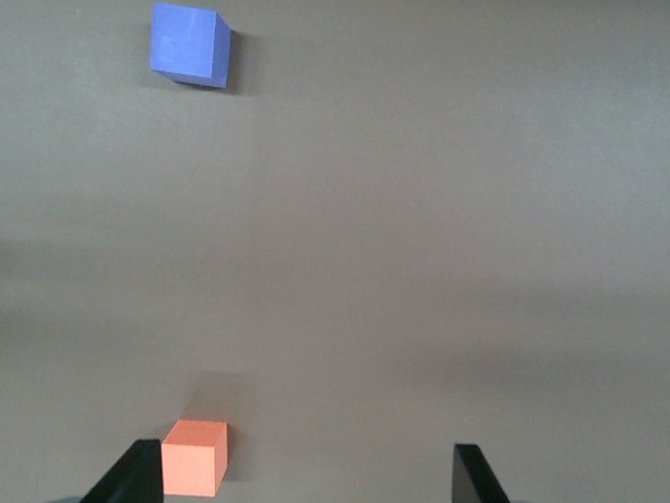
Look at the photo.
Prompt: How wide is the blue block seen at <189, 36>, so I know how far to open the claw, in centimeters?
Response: Looks like 7.5 cm.

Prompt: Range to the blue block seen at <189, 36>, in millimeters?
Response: The camera is 475 mm from the blue block seen at <189, 36>.

